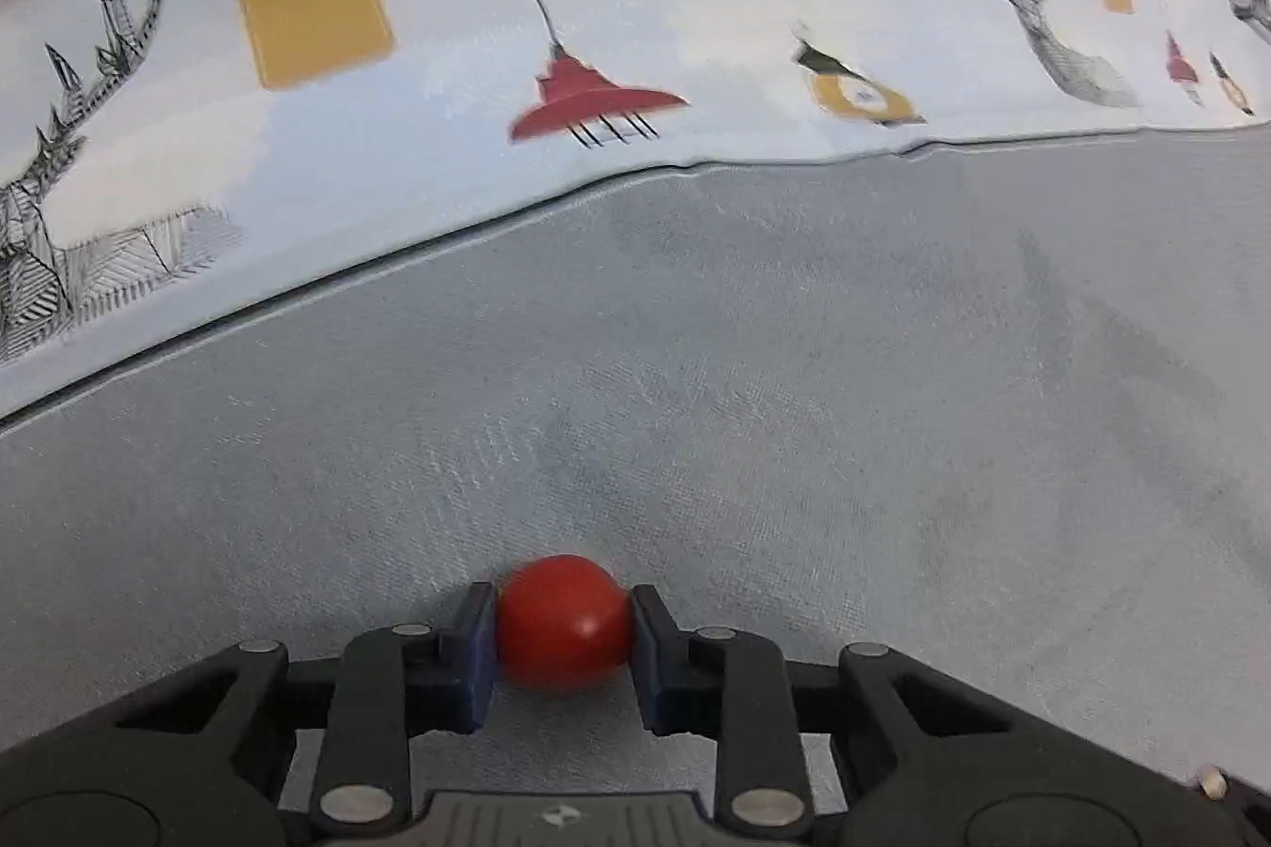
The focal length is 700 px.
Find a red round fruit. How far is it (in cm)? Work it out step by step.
Position in the image: (564, 616)
Edges: (564, 555), (564, 690)
Span in pixels = 690 - 555 = 135 px
Real span ~ 2.8 cm
Depth = focal length * real span / span in pixels = 700 * 2.8 / 135 = 14.5 cm
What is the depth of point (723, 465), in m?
0.184
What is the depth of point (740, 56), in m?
0.294
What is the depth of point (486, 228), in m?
0.226
